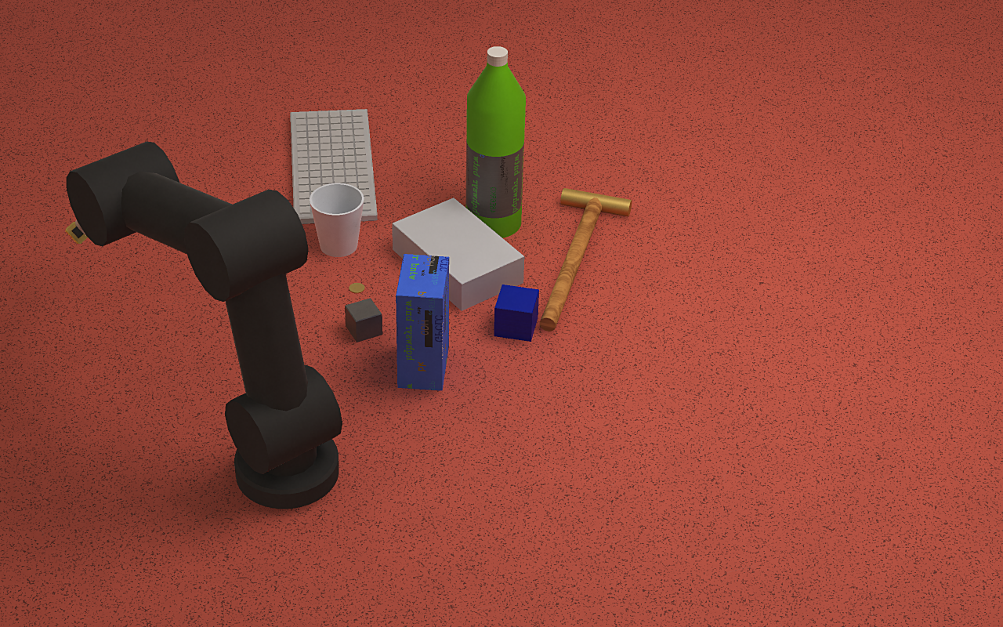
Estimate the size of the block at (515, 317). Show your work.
True span ≈ 7.6 cm
Edges: (512, 339), (520, 287)
Span in the image = √((520 - 512)² + (339 - 287)²) = 53 px
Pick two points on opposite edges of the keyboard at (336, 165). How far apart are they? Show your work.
True span ≈ 12.9 cm
Edges: (292, 168), (372, 164)
Span in the image = √((372 - 292)² + (168 - 164)²) = 80 px
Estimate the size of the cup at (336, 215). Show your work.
True span ≈ 11.2 cm
Edges: (336, 183), (336, 256)
Span in the image = 256 - 183 = 73 px
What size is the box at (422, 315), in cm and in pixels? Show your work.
True span ≈ 19.1 cm
Edges: (422, 255), (422, 389)
Span in the image = 389 - 255 = 134 px
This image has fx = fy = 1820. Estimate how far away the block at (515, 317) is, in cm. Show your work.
Distance = focal length × true span / span in the image = 1820 × 7.6 / 53 = 261.0 cm
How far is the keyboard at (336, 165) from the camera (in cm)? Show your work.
Distance = focal length × true span / span in the image = 1820 × 12.9 / 80 = 293.5 cm
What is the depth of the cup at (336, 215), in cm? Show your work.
Distance = focal length × true span / span in the image = 1820 × 11.2 / 73 = 279.2 cm
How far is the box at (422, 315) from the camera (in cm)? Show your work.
Distance = focal length × true span / span in the image = 1820 × 19.1 / 134 = 259.4 cm
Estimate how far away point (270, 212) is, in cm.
221.4
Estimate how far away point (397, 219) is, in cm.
287.0
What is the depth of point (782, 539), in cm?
235.8
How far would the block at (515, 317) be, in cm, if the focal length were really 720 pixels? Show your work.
Distance = focal length × true span / span in the image = 720 × 7.6 / 53 = 103.2 cm
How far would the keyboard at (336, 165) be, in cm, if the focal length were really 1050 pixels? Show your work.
Distance = focal length × true span / span in the image = 1050 × 12.9 / 80 = 169.3 cm
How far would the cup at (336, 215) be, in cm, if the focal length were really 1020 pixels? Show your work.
Distance = focal length × true span / span in the image = 1020 × 11.2 / 73 = 156.5 cm
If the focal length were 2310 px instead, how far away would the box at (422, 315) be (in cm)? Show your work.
Distance = focal length × true span / span in the image = 2310 × 19.1 / 134 = 329.3 cm
